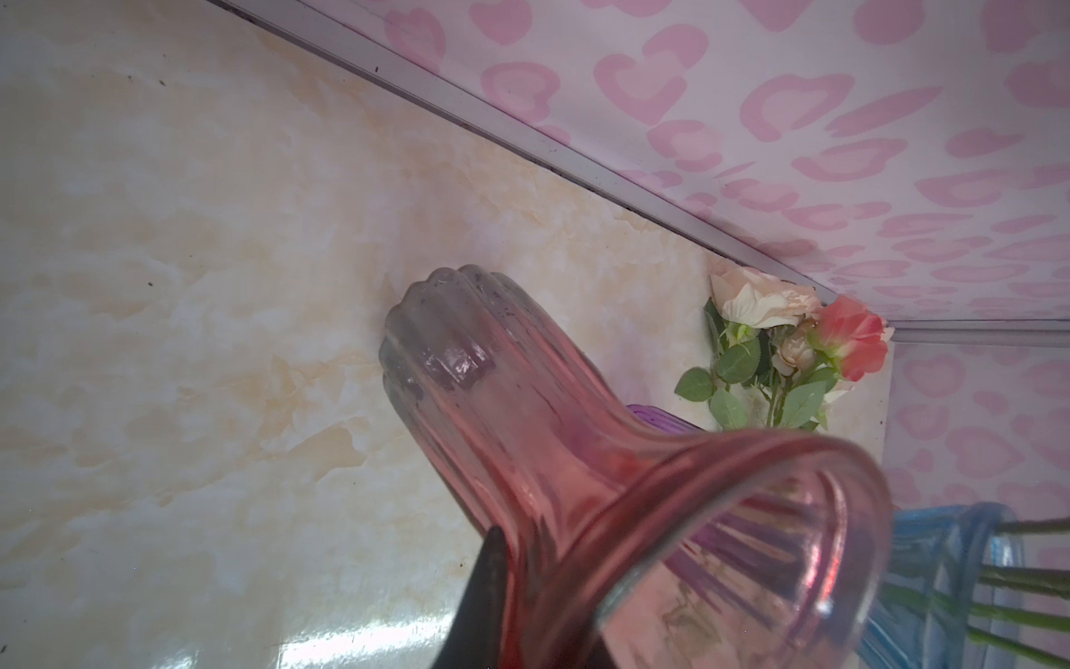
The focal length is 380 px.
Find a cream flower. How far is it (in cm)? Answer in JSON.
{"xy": [755, 300], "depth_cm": 36.4}
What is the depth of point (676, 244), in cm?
37.7
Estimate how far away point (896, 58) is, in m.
0.207
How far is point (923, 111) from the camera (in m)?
0.237
